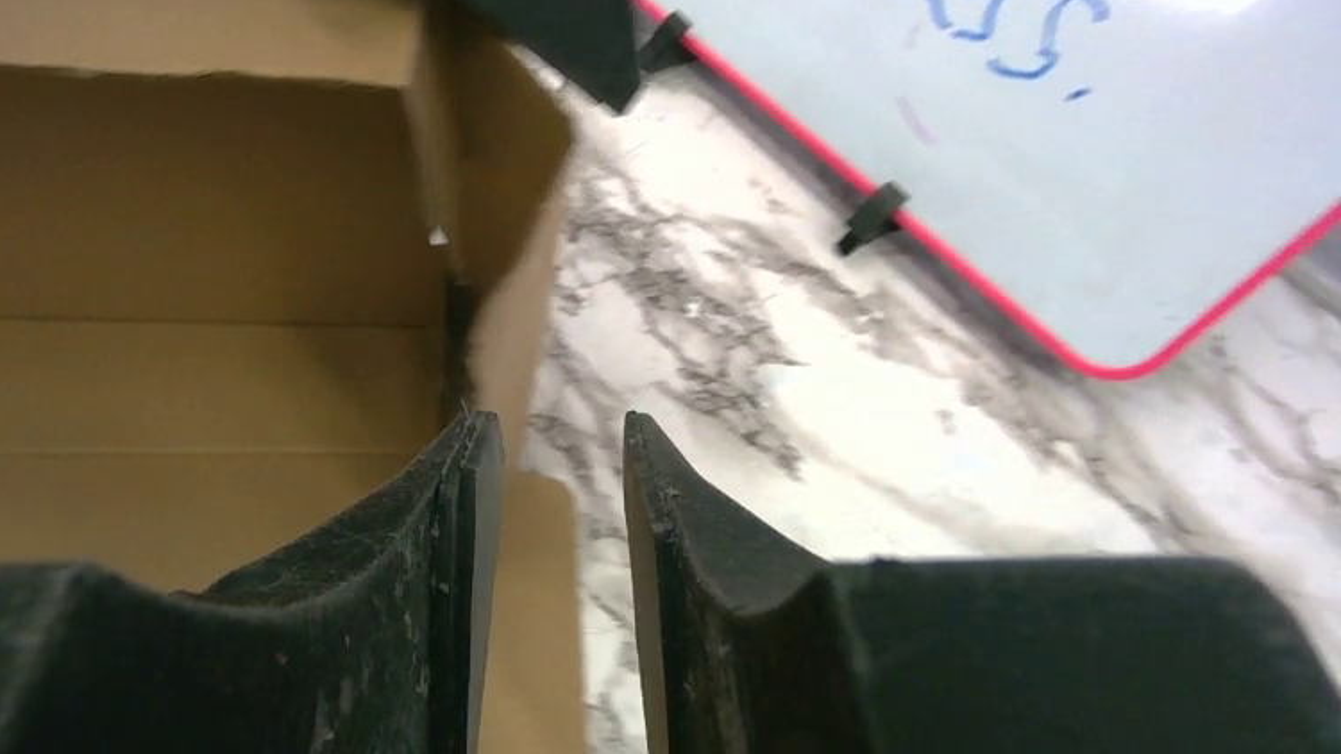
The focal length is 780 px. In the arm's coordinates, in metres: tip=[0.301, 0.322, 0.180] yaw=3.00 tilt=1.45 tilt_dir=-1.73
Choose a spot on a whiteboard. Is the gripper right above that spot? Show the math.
Whiteboard: at (1043, 56)
Spot straight below the gripper: (507, 620)
Error right in the image ≈ 0.224 m
Error up in the image ≈ 0.230 m
Image right, in the arm's axes = (cos(yaw), sin(yaw)) = (cos(3.00), sin(3.00)) = (-0.990, 0.141)
Image up, in the arm's axes = (-sin(yaw), cos(yaw)) = (-0.141, -0.990)
Move = error right × image right + error up × image up = 0.224 × (-0.990, 0.141) + 0.230 × (-0.141, -0.990) = (-0.254, -0.196) m
New position = tip + move = (0.301, 0.322) + (-0.254, -0.196) = (0.047, 0.126) m
Length of the move = √((-0.254)² + (-0.196)²) = 0.321 m
Lined up (within 0.02 m)? 0.321 ≥ 0.02, so no
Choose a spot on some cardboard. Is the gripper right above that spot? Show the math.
Cardboard: at (163, 133)
Spot straight below the gripper: (507, 620)
Error right in the image ≈ -0.119 m
Error up in the image ≈ 0.114 m
Image right, in the arm's axes = (cos(yaw), sin(yaw)) = (cos(3.00), sin(3.00)) = (-0.990, 0.141)
Image up, in the arm's axes = (-sin(yaw), cos(yaw)) = (-0.141, -0.990)
Move = error right × image right + error up × image up = -0.119 × (-0.990, 0.141) + 0.114 × (-0.141, -0.990) = (0.102, -0.130) m
New position = tip + move = (0.301, 0.322) + (0.102, -0.130) = (0.403, 0.192) m
Length of the move = √(0.102² + (-0.130)²) = 0.165 m
Lined up (within 0.02 m)? 0.165 ≥ 0.02, so no
